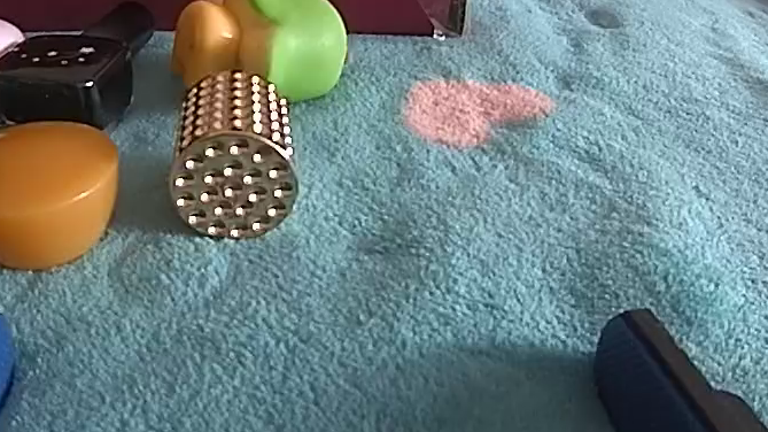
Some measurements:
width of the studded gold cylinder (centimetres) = 2
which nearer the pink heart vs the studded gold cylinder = studded gold cylinder
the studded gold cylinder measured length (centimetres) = 4
